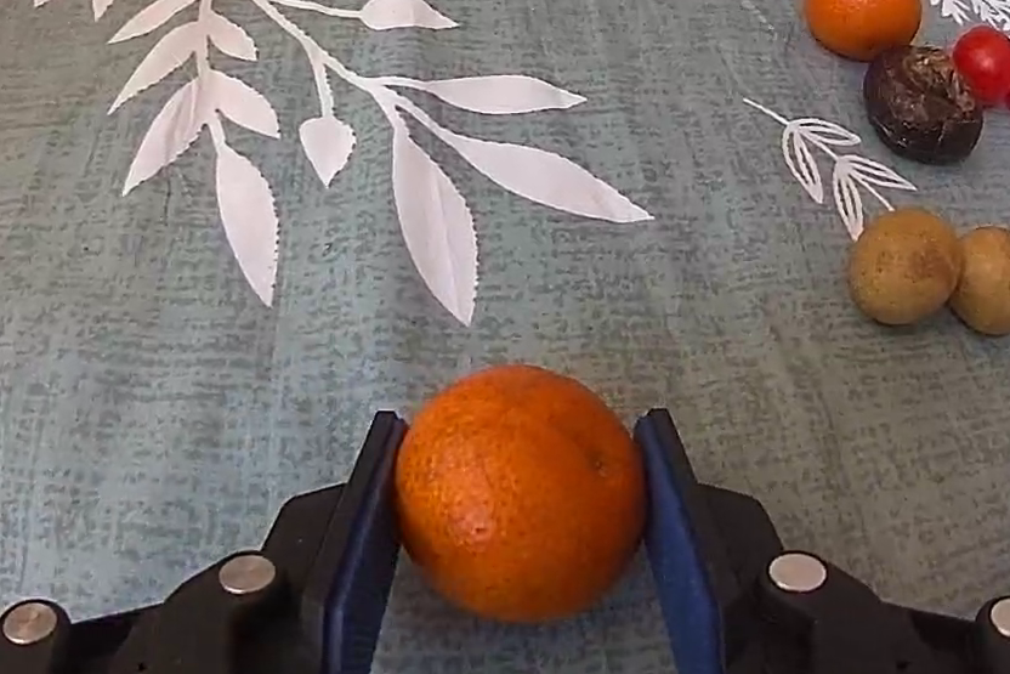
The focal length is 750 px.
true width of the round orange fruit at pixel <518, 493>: 35 millimeters
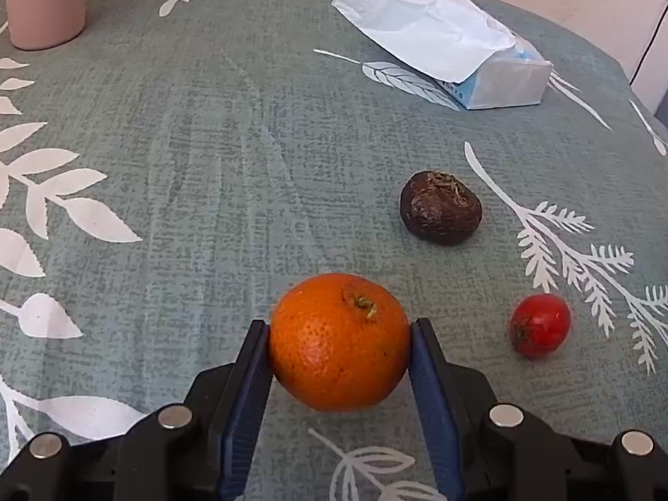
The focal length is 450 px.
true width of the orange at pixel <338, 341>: 36 millimeters
